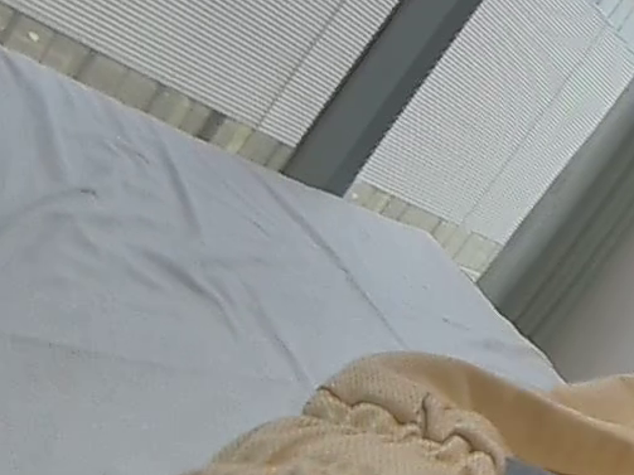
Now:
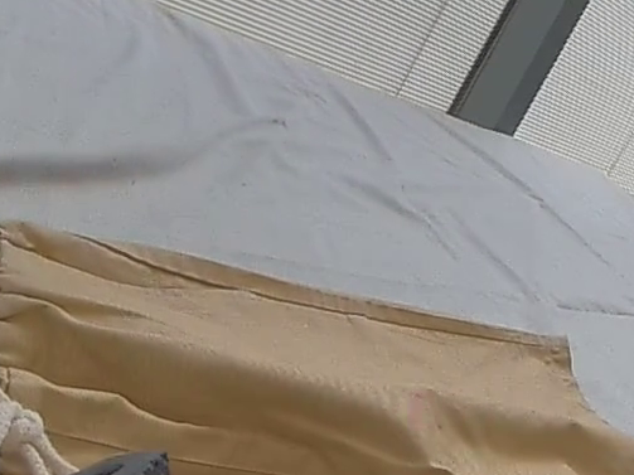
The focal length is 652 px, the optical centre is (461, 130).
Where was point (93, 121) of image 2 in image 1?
out of view
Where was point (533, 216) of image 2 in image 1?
[334, 290]
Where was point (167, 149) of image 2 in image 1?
out of view
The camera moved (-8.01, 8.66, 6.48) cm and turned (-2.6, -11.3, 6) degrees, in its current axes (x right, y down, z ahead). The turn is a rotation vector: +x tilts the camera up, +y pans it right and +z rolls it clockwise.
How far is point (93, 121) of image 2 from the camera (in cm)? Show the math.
Same point in image 1: out of view, so can't triangulate
Depth by eye ≈ 50.7 cm
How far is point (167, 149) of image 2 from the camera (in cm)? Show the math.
Same point in image 1: out of view, so can't triangulate
Depth by eye ≈ 53.4 cm
